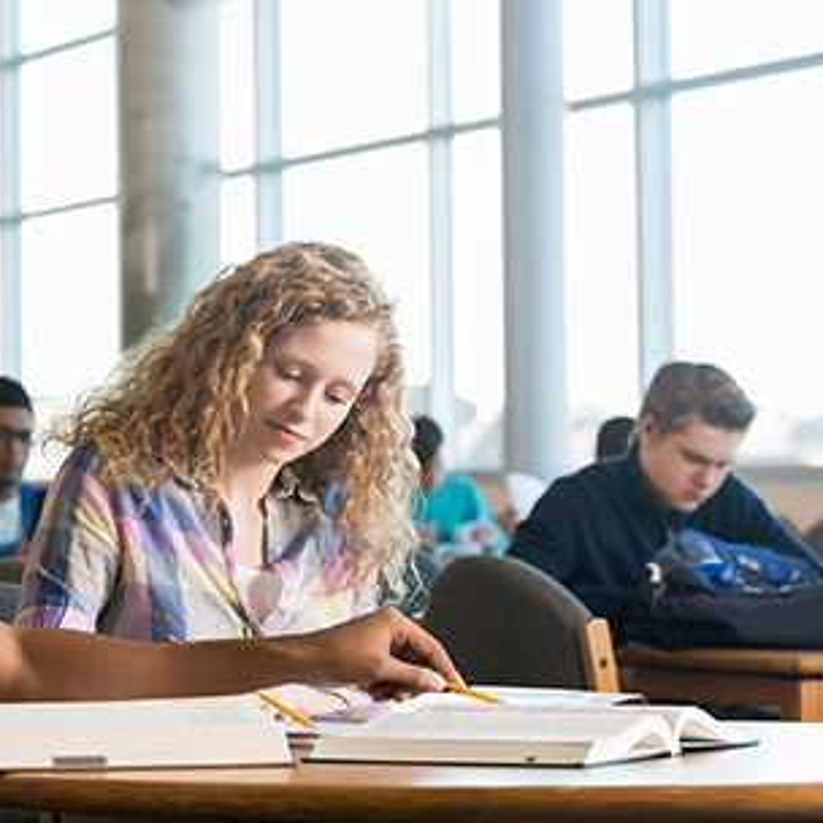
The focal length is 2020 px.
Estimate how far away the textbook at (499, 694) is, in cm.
187.0
